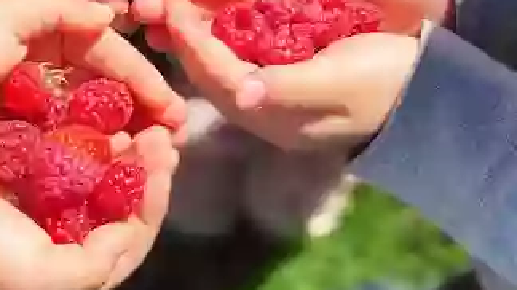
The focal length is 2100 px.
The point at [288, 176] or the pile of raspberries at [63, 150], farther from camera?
the point at [288, 176]

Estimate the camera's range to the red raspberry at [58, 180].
65.1 cm

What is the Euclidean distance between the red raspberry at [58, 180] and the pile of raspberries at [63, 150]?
1.1 cm

